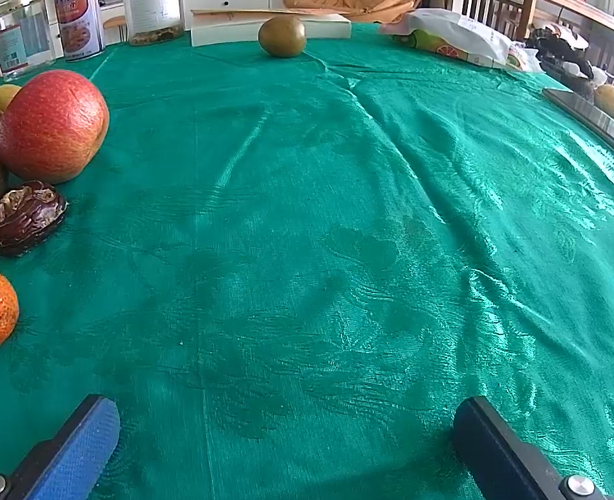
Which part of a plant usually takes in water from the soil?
The roots usually take in water from the soil.

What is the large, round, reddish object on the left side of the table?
It looks like a red apple.

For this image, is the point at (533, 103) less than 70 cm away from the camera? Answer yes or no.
yes

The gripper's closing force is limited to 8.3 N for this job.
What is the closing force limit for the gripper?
The closing force limit is 8.3 N.

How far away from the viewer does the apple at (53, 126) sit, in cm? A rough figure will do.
17 cm

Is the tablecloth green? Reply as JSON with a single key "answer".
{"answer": "yes"}

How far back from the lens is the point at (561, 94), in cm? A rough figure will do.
38 cm

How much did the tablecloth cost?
Can't tell from the photo.

